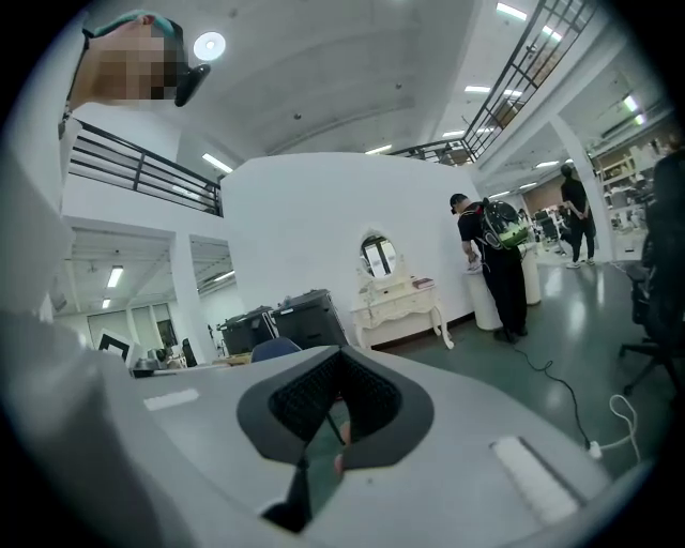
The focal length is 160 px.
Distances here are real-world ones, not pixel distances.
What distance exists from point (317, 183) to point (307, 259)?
1158 mm

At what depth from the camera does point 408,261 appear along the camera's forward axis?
2.022 metres

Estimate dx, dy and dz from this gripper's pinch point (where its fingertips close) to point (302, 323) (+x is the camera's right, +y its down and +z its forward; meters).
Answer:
(-0.371, 0.452, 1.333)

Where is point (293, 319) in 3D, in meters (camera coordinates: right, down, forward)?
(-0.463, 0.471, 1.452)

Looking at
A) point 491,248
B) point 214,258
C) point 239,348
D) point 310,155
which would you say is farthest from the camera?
point 214,258

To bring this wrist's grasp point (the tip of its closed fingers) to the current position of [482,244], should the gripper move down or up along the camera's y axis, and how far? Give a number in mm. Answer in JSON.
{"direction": "up", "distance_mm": 281}

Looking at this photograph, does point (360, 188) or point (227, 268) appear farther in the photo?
point (227, 268)

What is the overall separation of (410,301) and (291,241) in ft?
5.858

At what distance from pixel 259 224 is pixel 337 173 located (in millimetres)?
1466

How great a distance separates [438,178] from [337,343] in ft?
8.332

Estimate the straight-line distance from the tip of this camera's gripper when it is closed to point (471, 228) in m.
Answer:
1.717

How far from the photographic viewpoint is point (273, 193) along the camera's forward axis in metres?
2.392

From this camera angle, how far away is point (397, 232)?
205.5 cm

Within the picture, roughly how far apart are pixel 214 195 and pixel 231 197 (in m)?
0.499

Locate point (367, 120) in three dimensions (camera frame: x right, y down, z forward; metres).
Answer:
(0.866, -5.277, 4.527)

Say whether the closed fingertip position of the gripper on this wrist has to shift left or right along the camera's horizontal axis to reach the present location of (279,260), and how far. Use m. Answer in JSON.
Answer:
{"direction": "left", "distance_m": 0.943}

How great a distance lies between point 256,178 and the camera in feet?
8.091

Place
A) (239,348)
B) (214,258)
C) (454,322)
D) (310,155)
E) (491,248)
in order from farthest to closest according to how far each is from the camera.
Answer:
(214,258) > (310,155) > (454,322) > (239,348) > (491,248)

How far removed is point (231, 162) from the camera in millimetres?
3977

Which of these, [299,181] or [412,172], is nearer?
[412,172]

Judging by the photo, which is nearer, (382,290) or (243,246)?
(382,290)

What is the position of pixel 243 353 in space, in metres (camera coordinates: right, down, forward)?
(-1.116, 0.947, 1.534)

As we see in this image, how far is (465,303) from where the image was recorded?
1891mm

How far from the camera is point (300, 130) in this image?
4.479 m

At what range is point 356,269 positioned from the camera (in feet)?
7.001

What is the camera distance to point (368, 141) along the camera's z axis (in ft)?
18.463

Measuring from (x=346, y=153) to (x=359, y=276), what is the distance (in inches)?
74.78
